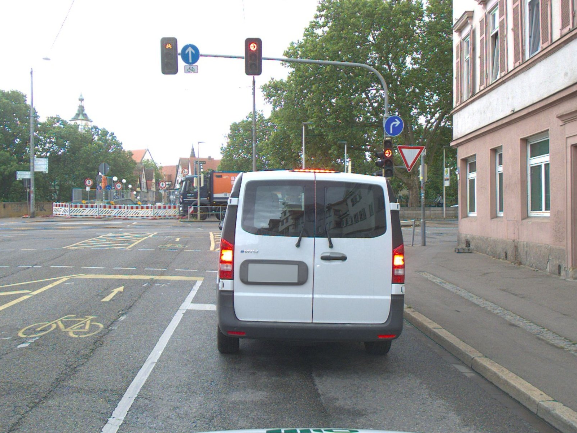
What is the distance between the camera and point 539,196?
1402 centimetres

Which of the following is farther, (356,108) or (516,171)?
(356,108)

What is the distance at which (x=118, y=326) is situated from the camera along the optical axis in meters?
7.41

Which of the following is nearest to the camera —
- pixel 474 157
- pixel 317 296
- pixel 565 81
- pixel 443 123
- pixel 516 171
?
pixel 317 296

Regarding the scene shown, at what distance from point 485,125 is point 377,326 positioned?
41.5ft

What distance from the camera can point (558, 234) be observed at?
12.2 metres

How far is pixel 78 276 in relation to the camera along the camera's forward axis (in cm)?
1175

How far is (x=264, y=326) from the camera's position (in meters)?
5.35

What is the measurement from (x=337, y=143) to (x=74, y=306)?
115 ft

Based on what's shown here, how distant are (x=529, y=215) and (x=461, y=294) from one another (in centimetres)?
518

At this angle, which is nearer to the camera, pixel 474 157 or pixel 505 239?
pixel 505 239

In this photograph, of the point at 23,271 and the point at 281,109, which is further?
the point at 281,109

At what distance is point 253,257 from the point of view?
5426 millimetres

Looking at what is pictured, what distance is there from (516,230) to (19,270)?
11.7m

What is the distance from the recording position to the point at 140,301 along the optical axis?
9.18 metres

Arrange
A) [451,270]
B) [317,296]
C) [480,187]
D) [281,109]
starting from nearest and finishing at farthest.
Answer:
[317,296] < [451,270] < [480,187] < [281,109]

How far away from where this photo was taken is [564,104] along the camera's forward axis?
38.8 feet

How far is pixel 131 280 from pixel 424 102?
38917 mm

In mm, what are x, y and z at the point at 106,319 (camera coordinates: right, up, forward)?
(-2487, -1335, 7923)

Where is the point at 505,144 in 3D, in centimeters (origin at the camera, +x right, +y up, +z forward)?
(562, 179, 1514)

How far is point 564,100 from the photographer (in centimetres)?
1181

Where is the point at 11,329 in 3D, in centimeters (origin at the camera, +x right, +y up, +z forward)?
(-341, -132, 715)

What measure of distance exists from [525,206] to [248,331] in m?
10.7
